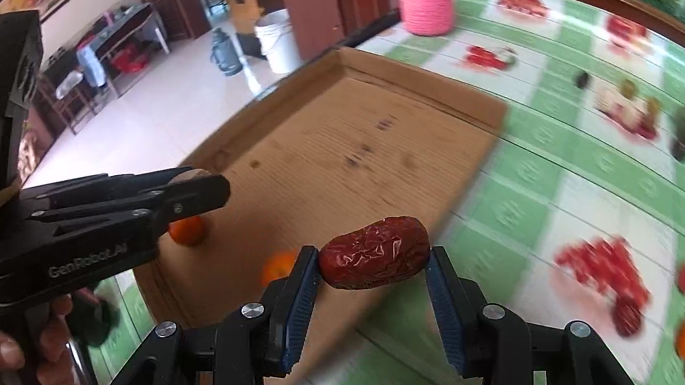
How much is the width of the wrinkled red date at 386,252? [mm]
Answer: About 24 millimeters, judging by the image.
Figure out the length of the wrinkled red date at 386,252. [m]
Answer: That's around 0.044 meters.
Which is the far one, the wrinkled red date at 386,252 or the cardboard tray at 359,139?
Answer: The cardboard tray.
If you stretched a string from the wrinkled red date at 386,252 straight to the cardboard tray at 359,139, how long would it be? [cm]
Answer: roughly 17.0 centimeters
